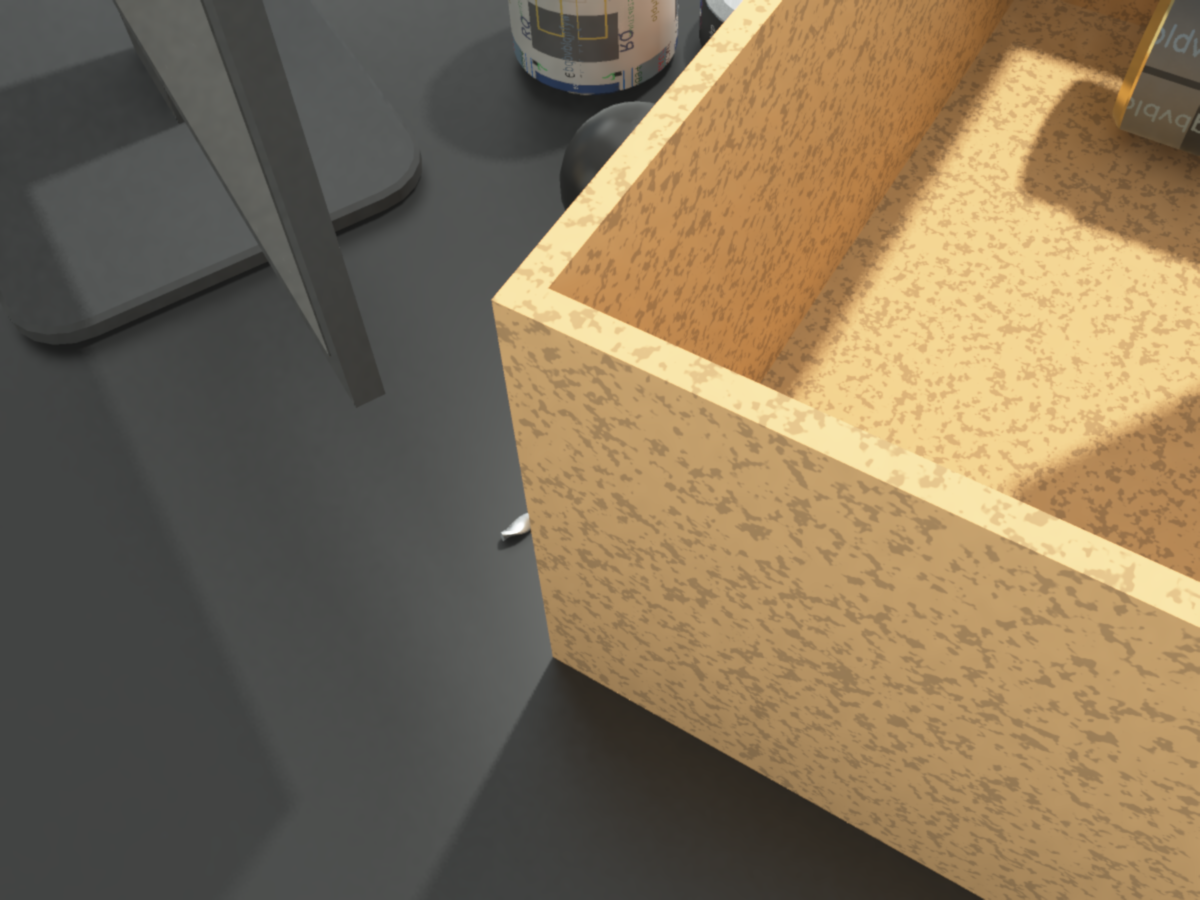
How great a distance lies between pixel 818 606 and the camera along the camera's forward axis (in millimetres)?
261

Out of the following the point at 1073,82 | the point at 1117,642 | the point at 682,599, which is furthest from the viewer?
the point at 1073,82

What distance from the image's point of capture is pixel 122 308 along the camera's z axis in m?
0.454

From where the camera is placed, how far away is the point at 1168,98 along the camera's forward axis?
0.449m

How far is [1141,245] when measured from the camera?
46.0 centimetres

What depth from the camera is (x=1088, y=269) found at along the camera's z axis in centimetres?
45.4

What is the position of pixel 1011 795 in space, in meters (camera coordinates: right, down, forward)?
(0.093, 0.078, 0.279)

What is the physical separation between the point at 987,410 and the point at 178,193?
31.7 centimetres

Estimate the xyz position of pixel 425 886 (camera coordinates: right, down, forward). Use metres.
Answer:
(-0.049, 0.122, 0.345)

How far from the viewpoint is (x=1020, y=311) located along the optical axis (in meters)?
0.445

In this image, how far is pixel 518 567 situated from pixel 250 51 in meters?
0.217

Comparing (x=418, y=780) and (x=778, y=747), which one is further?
(x=418, y=780)

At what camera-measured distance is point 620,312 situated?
28.1 centimetres

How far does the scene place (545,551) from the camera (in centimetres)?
32.1

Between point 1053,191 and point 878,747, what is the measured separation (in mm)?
270

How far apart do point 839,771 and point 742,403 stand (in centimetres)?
14.2

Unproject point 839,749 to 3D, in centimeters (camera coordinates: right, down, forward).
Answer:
(6.1, 7.6, 31.4)

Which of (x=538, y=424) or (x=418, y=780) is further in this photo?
(x=418, y=780)

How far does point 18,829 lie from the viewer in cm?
35.8

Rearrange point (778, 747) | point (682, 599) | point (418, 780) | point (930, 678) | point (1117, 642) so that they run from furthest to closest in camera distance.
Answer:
point (418, 780)
point (778, 747)
point (682, 599)
point (930, 678)
point (1117, 642)

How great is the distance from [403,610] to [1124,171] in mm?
324

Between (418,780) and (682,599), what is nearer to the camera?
(682,599)

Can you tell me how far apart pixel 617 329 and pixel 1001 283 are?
0.264 m
